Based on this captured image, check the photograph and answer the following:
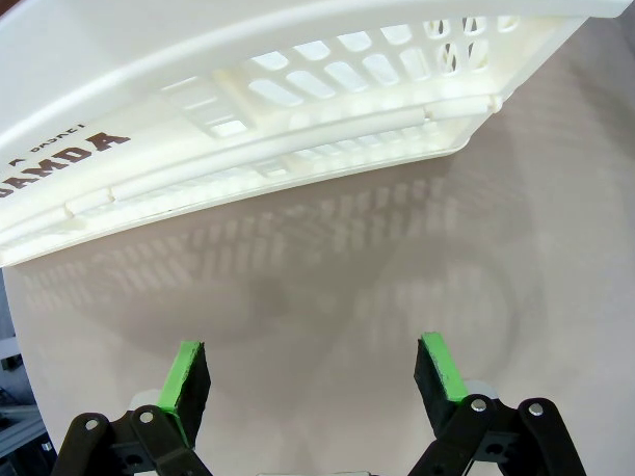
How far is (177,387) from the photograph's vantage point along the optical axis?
0.347 ft

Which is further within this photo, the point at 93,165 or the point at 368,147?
the point at 368,147

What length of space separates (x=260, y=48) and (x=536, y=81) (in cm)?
23.0

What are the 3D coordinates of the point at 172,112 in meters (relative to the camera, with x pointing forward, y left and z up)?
(0.103, 0.044, 0.038)

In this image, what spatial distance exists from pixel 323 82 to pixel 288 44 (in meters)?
0.045

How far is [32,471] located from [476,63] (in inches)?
62.43

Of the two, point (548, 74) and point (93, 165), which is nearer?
point (93, 165)

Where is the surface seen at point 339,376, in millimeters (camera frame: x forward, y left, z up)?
(221, -14, -85)

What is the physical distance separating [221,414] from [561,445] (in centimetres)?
21.2

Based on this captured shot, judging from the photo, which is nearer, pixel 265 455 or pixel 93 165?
pixel 93 165

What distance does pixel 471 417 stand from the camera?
8.7cm

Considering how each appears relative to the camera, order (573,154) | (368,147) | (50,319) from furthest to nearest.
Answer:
(50,319)
(573,154)
(368,147)

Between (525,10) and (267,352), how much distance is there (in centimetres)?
21.8

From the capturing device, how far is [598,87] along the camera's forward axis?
0.679 feet

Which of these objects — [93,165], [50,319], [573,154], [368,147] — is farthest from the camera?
[50,319]

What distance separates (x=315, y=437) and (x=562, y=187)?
23.0cm

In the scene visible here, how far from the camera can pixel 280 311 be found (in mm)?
226

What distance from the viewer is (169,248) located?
23.4 cm

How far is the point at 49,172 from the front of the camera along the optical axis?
4.59 inches

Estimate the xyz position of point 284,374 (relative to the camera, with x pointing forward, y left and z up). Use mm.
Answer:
(225, 21, -85)

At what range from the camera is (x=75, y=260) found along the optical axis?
0.792 ft

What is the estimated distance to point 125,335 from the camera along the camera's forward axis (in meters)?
0.236

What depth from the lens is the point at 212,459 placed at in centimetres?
22.9
